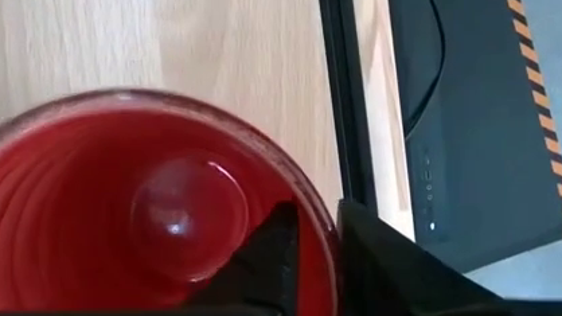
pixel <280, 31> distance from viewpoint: 19.1 centimeters
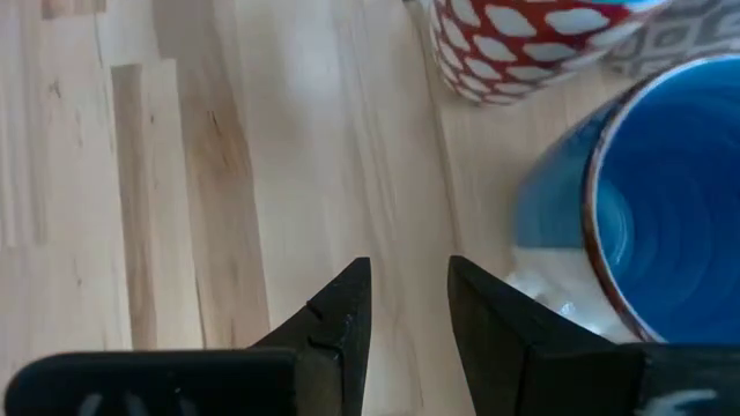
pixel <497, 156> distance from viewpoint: 19.9 centimeters
